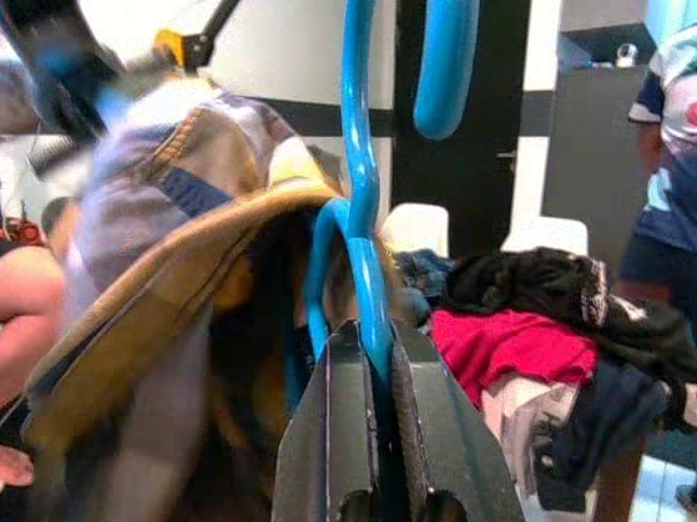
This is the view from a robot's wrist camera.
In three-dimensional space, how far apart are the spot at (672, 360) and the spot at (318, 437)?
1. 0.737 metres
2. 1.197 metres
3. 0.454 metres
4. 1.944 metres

1.

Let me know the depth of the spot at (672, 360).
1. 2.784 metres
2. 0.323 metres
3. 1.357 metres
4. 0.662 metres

4.

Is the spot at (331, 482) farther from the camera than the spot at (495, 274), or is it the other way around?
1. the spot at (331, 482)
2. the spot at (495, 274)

2.

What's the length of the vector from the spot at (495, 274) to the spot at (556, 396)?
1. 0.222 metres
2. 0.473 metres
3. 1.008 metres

1.

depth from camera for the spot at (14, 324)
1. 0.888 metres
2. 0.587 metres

1.

